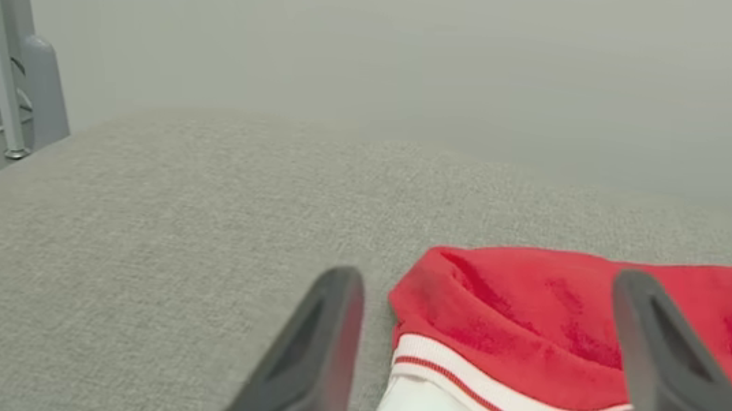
Is pixel (x=272, y=235) in front of pixel (x=10, y=17), as seen from the camera? Reply YES or NO.
Answer:
YES
Is pixel (x=328, y=249) in front of pixel (x=417, y=47), as seen from the camera? Reply YES or NO.
Answer:
YES
Is pixel (x=688, y=0) in front of pixel (x=419, y=187), as seen from the camera? Reply YES or NO.
Answer:
NO
